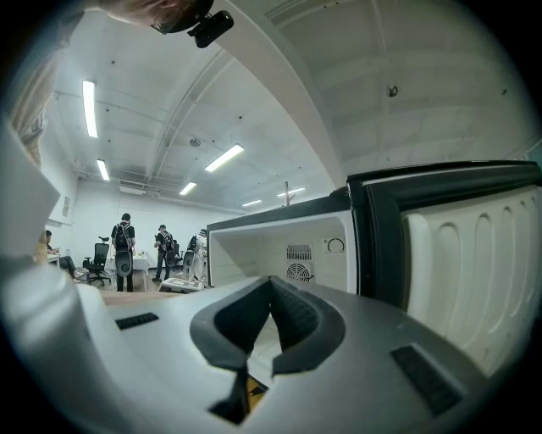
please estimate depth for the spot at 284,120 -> 239.3 cm
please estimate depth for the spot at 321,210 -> 16.2 cm
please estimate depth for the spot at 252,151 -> 334.4 cm
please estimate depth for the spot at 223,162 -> 249.4 cm
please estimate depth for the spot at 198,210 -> 508.9 cm
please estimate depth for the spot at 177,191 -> 423.6 cm
